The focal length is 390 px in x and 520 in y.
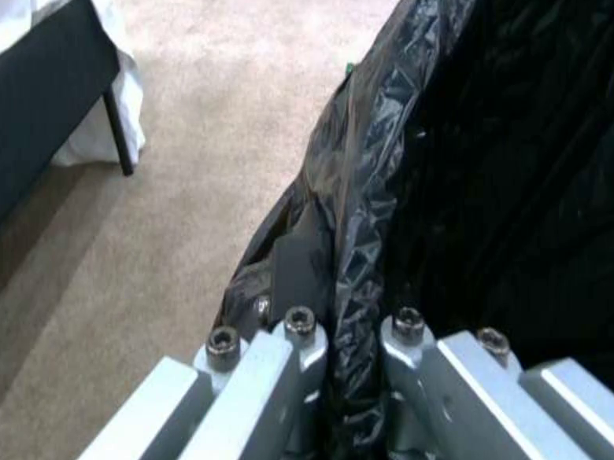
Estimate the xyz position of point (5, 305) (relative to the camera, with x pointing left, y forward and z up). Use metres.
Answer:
(0.565, 0.700, -0.106)

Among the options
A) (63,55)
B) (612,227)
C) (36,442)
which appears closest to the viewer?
(612,227)

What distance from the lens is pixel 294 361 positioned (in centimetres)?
9.2

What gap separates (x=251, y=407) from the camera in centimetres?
7.6

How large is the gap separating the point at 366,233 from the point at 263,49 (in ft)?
4.561

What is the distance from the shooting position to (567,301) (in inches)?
7.60

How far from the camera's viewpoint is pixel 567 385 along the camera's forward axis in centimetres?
8.1

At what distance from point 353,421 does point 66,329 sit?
72.9 cm

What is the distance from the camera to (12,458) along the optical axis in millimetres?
540

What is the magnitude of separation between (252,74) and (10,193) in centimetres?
81.8

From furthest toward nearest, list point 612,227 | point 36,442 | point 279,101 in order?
point 279,101 → point 36,442 → point 612,227

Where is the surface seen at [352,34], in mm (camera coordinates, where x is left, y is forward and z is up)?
(-174, 1495, 565)

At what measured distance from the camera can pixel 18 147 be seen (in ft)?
1.969

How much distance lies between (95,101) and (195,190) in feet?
0.823

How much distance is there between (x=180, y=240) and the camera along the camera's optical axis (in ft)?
2.656

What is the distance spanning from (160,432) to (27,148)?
711mm

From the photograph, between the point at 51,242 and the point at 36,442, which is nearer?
the point at 36,442

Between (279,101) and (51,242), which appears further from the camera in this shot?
(279,101)

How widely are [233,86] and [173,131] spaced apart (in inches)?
10.04

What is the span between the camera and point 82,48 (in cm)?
71.1

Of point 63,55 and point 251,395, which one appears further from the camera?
point 63,55

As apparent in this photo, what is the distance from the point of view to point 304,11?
65.03 inches

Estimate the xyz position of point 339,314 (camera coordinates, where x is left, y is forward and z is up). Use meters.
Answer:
(-0.009, 0.104, -0.017)
